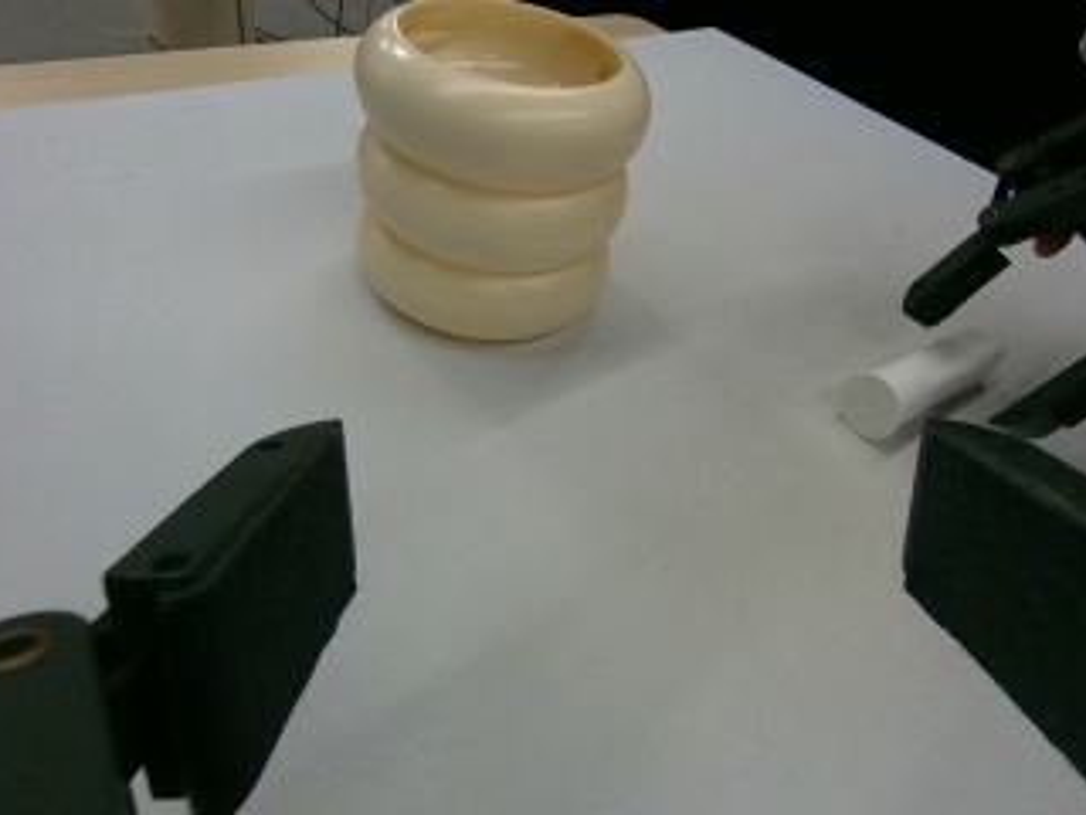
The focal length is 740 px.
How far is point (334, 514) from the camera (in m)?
0.092
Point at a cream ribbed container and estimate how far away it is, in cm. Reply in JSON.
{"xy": [500, 89], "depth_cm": 22.9}
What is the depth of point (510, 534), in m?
0.234
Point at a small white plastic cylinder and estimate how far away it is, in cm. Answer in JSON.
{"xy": [890, 395], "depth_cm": 28.6}
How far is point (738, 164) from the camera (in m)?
0.469
